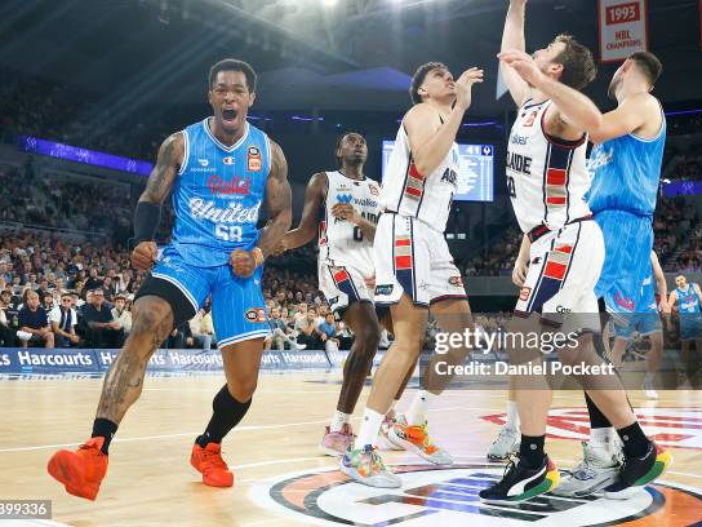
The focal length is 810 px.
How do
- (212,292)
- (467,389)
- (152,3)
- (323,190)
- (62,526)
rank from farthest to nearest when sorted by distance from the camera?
(152,3), (467,389), (323,190), (212,292), (62,526)

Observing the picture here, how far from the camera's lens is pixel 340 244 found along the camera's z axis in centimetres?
590

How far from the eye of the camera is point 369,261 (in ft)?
19.3

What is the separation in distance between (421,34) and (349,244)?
20.9 metres

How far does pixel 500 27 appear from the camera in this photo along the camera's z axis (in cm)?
2466

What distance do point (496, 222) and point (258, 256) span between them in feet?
99.6

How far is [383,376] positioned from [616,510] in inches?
50.4

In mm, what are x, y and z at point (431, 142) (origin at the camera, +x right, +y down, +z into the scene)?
(418, -626, 4201)

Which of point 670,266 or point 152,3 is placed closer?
point 152,3

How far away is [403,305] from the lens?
4.32m

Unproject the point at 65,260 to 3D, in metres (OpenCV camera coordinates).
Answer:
(-7.31, -0.08, 20.68)

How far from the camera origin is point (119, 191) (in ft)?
96.5

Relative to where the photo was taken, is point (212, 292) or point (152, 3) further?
point (152, 3)

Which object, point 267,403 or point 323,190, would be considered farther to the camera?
point 267,403

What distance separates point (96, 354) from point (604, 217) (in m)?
11.1

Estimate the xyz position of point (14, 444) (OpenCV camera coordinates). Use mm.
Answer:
(-2106, 1136, 5064)

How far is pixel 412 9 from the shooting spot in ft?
62.5

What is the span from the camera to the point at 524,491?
136 inches

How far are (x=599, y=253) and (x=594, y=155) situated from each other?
42.3 inches

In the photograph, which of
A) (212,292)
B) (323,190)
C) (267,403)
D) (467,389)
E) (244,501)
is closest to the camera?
(244,501)

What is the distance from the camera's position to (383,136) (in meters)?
32.8

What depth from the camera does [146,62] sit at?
2826 cm

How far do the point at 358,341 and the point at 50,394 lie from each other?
17.3 feet
